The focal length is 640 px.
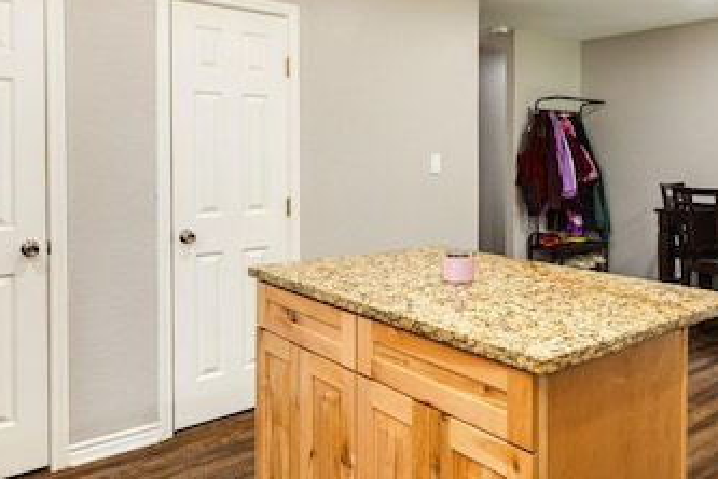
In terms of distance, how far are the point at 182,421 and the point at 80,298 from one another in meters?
0.75

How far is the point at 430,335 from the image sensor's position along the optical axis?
150 centimetres

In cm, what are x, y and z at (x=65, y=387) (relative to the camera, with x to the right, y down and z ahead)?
(-117, 57, 275)

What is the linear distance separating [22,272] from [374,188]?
5.72 feet

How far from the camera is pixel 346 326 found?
183 cm

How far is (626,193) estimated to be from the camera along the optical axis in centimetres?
529

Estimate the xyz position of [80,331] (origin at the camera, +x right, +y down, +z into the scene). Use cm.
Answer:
(-113, 36, 276)

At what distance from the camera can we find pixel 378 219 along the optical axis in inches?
143

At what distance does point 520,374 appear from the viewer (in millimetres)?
1307

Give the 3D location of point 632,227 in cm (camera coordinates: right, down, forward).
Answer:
(232, -11, 527)

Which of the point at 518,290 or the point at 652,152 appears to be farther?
the point at 652,152

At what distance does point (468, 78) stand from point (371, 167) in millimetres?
972

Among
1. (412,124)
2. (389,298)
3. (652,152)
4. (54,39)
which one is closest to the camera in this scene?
(389,298)

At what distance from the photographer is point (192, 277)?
9.96 feet

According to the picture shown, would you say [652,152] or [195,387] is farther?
[652,152]

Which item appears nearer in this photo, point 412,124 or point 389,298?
point 389,298

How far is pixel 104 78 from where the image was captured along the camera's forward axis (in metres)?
2.68

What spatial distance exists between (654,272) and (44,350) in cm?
449

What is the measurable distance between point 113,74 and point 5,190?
616 mm

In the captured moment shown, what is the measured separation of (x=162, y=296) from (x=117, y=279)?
0.22 metres

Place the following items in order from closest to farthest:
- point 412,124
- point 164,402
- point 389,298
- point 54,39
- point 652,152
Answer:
point 389,298 < point 54,39 < point 164,402 < point 412,124 < point 652,152

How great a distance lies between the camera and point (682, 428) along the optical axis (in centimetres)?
161

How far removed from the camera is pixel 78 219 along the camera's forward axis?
2699mm
